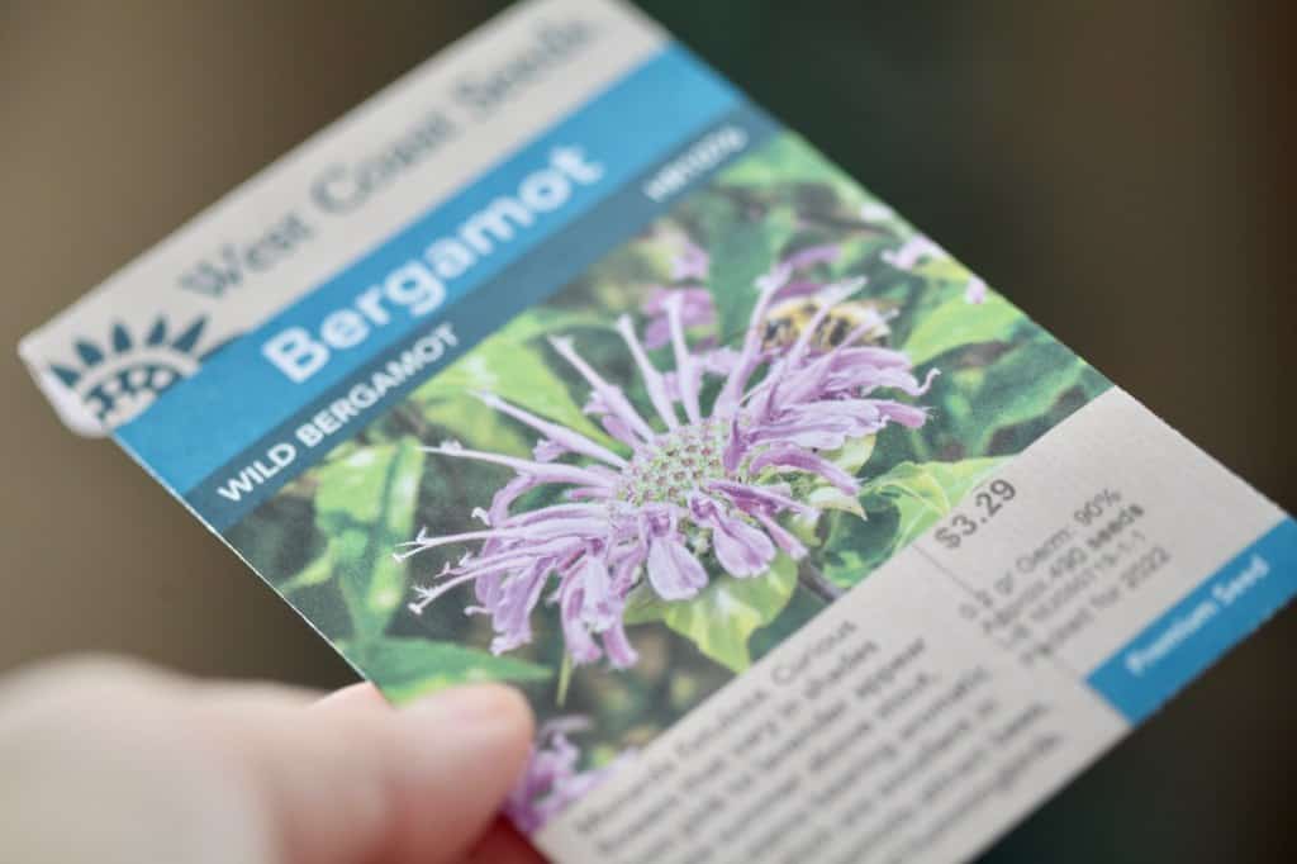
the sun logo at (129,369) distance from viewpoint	27.6 centimeters
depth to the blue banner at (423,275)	28.2 centimeters
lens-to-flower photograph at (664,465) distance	26.1 centimeters
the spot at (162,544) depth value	29.1 centimeters
